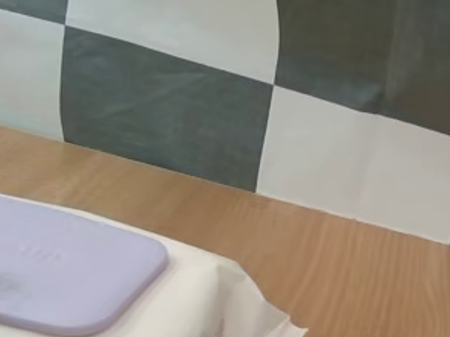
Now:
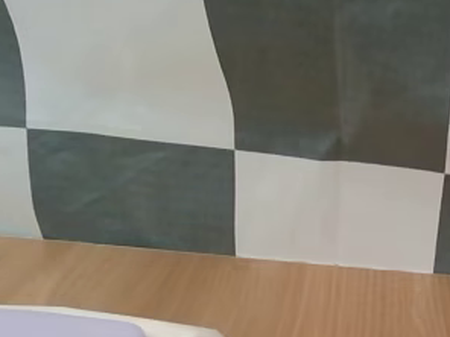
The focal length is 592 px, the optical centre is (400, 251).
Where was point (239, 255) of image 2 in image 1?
[259, 193]
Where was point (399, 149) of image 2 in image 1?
[440, 113]
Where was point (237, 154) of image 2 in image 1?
[276, 89]
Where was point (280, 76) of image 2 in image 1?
[335, 17]
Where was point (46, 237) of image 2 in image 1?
[68, 141]
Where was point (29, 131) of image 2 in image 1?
[67, 28]
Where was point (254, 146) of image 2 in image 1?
[294, 85]
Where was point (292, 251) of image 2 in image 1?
[313, 197]
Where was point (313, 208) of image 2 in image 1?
[342, 158]
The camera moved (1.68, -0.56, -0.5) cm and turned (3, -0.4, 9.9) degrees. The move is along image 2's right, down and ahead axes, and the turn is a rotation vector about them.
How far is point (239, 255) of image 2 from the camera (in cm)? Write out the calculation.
Match in image 1: (259, 193)
Lens distortion: small
With the camera's turn undone = (259, 193) rotated by (-3, 0.4, -9.9) degrees = (259, 249)
Disparity in x = 259 - 239 = 20 px
Pixels from centre = 259 - 400 = -141 px
Depth = (focal length * move right - pixels from centre * move ahead) / disparity = (592 * 1.68 - (-141) * (-0.5)) / 20 = (994.56 - 70.5) / 20 = 924.06 / 20 = 46.2 cm
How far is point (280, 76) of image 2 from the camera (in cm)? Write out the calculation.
Match in image 1: (335, 17)
Lens distortion: small
With the camera's turn undone = (335, 17) rotated by (-3, 0.4, -9.9) degrees = (304, 66)
Disparity in x = 304 - 280 = 24 px
Pixels from centre = 304 - 400 = -96 px
Depth = (focal length * move right - pixels from centre * move ahead) / disparity = (592 * 1.68 - (-96) * (-0.5)) / 24 = (994.56 - 48) / 24 = 946.56 / 24 = 39.4 cm
